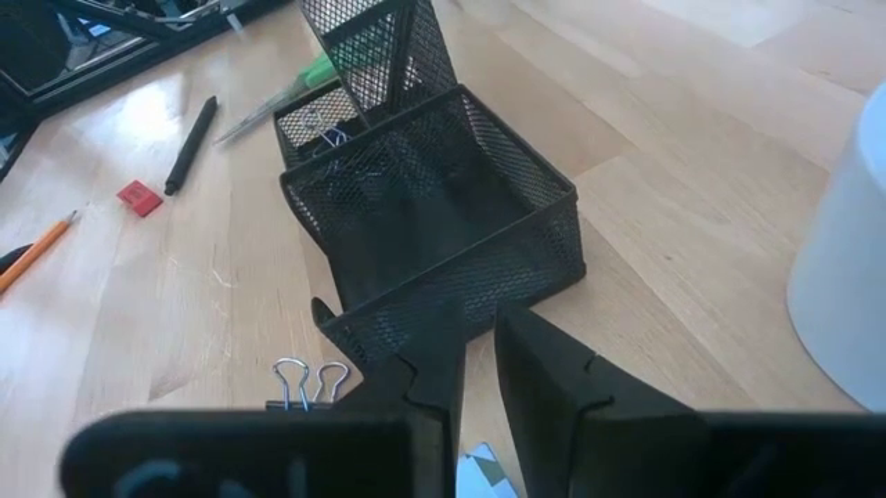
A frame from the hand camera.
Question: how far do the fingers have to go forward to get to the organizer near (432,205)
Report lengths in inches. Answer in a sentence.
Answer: The approach-axis offset between the TCP and the organizer near (432,205) is 5.9 inches.

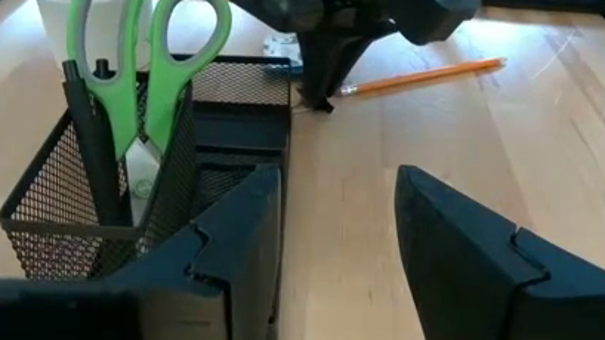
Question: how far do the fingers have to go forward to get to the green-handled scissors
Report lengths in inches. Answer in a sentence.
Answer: The approach-axis offset between the TCP and the green-handled scissors is 5.2 inches.

